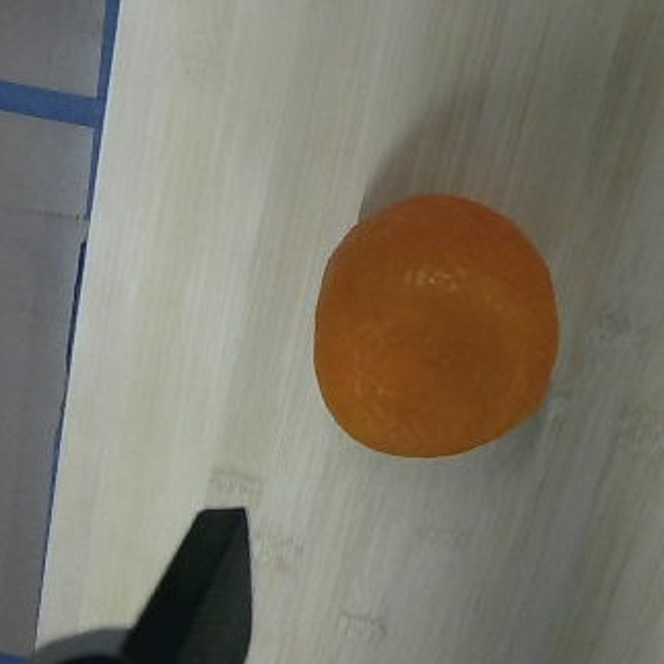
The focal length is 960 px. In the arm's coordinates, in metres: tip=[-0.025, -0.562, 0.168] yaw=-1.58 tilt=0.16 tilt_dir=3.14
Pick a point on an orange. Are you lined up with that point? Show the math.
Orange: pixel (438, 318)
Where the gripper would land: (508, 316)
Offset right in the picture ≈ -0.018 m
Offset up in the picture ≈ 0.000 m
Picture right, in the arm's axes = (cos(yaw), sin(yaw)) = (cos(-1.58), sin(-1.58)) = (-0.009, -1.000)
Picture up, in the arm's axes = (-sin(yaw), cos(yaw)) = (1.000, -0.009)
Move = offset right × picture right + offset up × picture up = -0.018 × (-0.009, -1.000) + 0.000 × (1.000, -0.009) = (0.000, 0.018) m
Goal = tip + move = (-0.025, -0.562) + (0.000, 0.018) = (-0.025, -0.544) m
Distance to move = √(0.000² + 0.018²) = 0.018 m
Lined up (within 0.02 m)? 0.018 < 0.02, so yes
